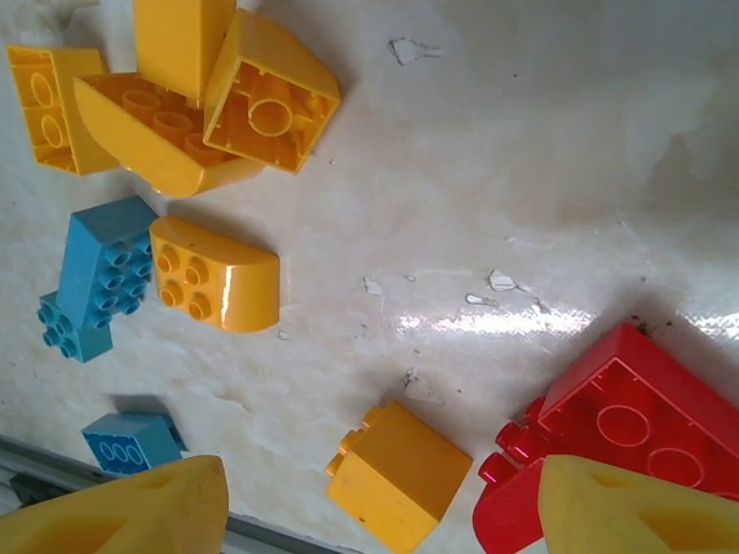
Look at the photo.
Check: point column 420, row 110 nearer than 31 centimetres to camera? Write 1 for yes and 0 for no. Answer: 1
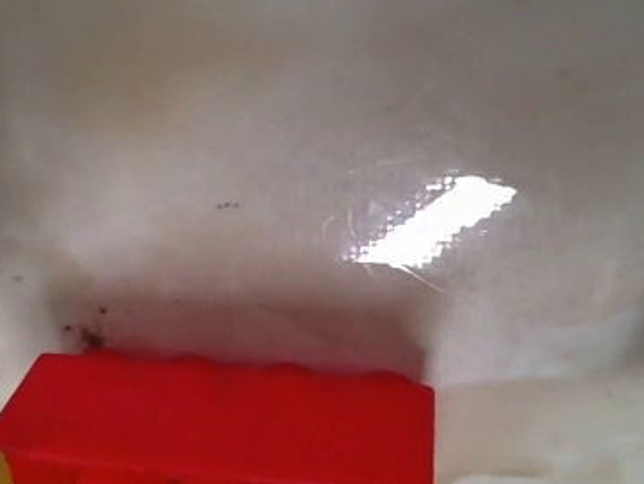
Check: point column 448, row 163 nearer than 4 centimetres to camera? Write 1 for yes and 0 for no. Answer: 0
